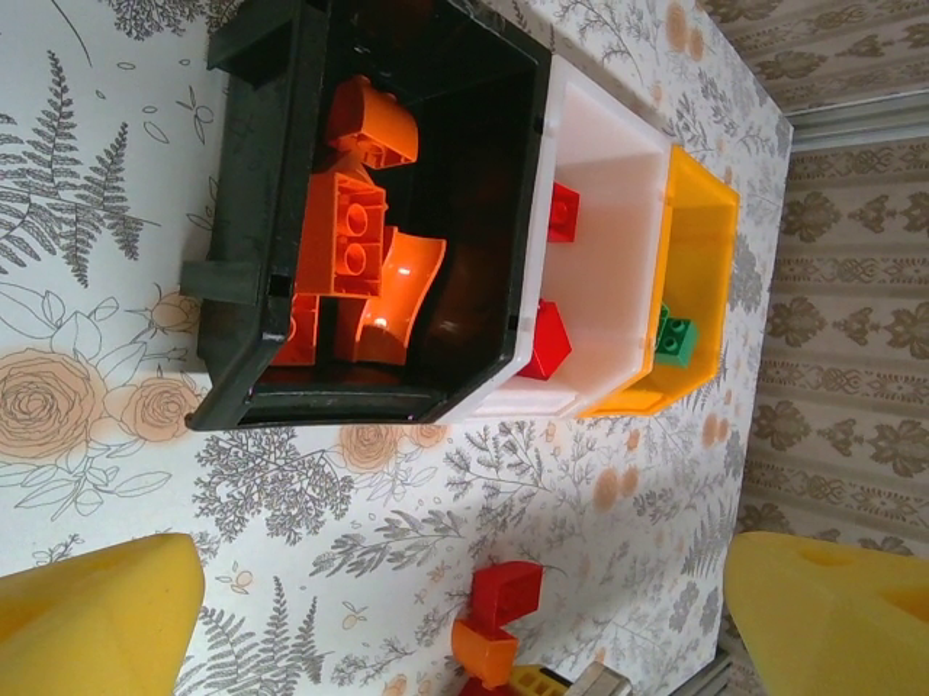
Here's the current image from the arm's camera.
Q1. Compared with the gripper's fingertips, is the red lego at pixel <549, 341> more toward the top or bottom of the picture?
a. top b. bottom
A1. a

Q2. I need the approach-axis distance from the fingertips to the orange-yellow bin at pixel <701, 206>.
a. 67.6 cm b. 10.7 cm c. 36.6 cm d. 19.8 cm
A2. c

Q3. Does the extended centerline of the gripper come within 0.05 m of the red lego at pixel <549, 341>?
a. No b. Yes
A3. a

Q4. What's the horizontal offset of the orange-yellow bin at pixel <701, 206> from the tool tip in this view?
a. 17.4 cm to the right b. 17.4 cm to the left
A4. a

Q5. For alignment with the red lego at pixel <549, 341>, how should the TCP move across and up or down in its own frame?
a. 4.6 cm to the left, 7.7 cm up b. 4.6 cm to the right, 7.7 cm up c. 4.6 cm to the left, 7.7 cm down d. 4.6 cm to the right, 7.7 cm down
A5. d

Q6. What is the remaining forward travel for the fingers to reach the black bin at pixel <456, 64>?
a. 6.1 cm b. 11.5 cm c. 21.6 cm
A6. c

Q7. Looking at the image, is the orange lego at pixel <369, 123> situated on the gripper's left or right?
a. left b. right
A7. a

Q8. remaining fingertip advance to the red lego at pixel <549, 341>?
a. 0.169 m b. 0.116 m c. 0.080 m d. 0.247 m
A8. d

